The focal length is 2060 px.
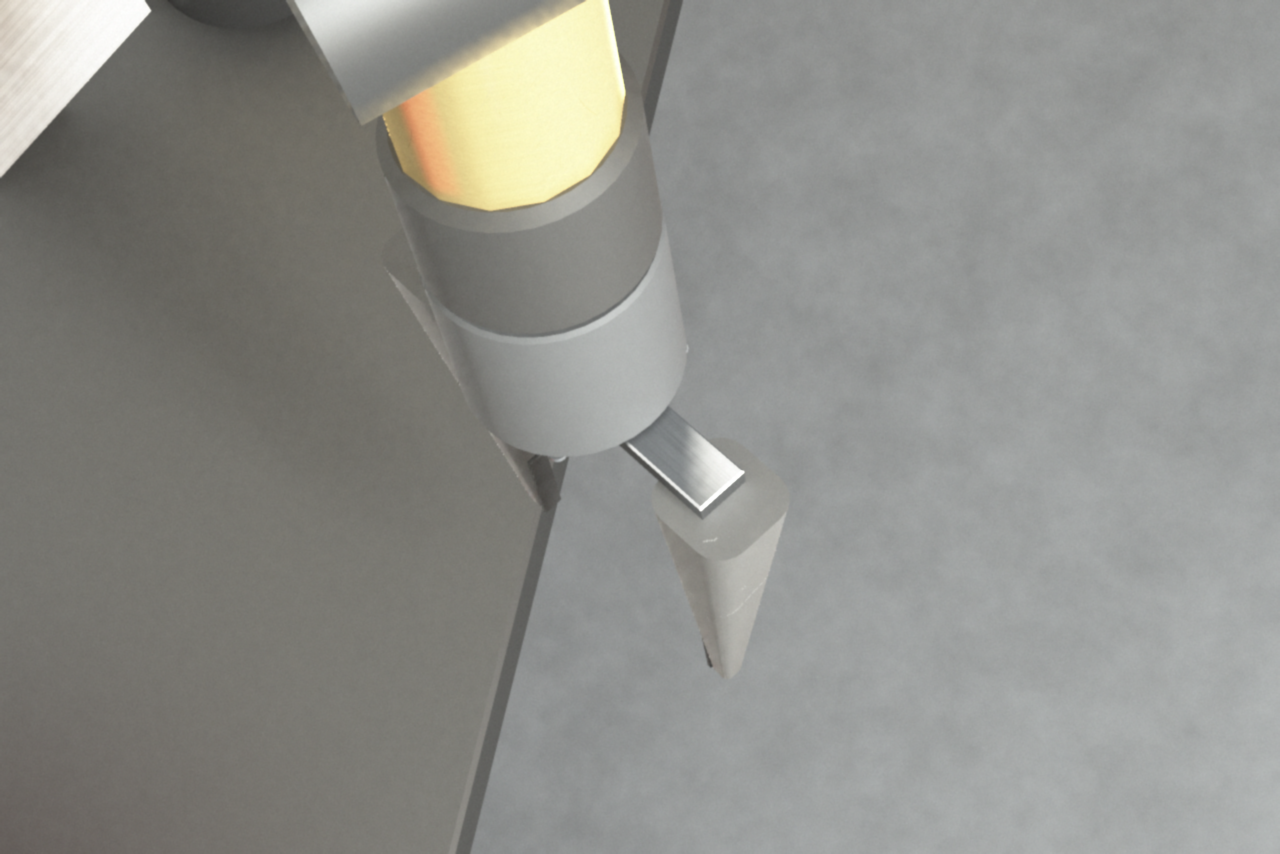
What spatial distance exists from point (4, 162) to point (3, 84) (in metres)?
0.041

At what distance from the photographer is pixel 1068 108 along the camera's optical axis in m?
1.489

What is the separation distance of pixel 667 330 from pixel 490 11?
14.1cm

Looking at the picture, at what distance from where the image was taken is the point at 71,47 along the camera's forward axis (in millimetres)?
822

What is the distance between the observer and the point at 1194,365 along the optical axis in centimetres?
142.2

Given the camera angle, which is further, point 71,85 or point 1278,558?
point 1278,558

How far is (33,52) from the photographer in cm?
80.4

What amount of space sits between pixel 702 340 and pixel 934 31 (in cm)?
29.2

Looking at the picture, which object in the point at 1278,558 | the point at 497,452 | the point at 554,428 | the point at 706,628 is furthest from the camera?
the point at 1278,558

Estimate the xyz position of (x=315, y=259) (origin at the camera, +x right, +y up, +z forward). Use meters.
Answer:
(-0.127, 0.066, 0.810)

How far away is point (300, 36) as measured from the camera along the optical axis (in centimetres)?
84.1

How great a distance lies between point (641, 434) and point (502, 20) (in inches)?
6.41

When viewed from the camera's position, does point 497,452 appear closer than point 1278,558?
Yes

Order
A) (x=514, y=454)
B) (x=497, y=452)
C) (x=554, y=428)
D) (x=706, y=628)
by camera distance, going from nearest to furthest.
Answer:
1. (x=554, y=428)
2. (x=706, y=628)
3. (x=514, y=454)
4. (x=497, y=452)

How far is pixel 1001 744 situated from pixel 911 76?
0.491m

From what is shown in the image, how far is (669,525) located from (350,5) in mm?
189

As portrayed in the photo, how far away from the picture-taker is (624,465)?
1.441 meters

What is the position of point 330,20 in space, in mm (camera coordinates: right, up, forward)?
(-52, 68, 346)

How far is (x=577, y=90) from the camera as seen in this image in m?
0.401

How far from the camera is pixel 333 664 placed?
76.0cm

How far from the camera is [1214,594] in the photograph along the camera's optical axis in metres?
1.373

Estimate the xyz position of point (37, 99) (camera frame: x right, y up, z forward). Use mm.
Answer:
(-241, 131, 824)
